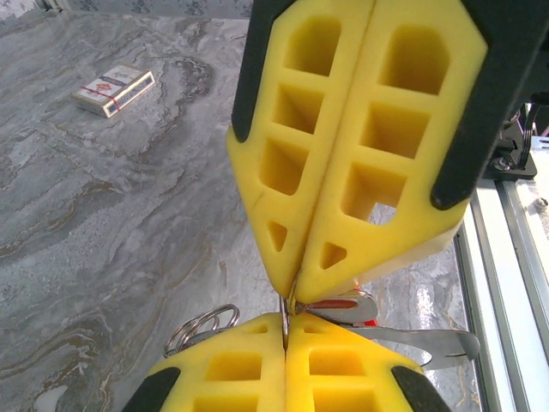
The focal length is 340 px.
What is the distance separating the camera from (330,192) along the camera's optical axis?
0.212 feet

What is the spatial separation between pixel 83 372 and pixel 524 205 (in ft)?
1.33

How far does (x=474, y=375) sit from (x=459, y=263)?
0.294ft

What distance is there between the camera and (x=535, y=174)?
0.34 meters

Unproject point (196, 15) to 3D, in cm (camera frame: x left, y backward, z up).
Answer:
(14.7, -60.0, 34.4)

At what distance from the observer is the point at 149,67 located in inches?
19.25

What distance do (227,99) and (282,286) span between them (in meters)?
0.40

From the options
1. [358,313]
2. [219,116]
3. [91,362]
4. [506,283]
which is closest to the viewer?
[358,313]

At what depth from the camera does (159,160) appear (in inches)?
14.65

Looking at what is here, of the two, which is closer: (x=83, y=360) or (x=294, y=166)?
(x=294, y=166)

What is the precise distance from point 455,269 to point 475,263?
2.0 cm

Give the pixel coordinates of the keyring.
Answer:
(285, 311)

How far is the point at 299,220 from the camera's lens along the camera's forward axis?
0.07 meters

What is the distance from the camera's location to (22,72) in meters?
0.49

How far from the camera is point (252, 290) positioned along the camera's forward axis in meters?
0.28

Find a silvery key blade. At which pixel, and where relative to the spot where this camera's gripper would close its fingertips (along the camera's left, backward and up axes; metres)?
(425, 343), offset (-0.048, -0.019, -0.011)

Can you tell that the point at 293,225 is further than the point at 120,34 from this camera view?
No

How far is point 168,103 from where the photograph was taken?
1.423ft

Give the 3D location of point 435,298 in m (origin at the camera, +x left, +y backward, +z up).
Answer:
(-0.126, -0.268, -0.073)
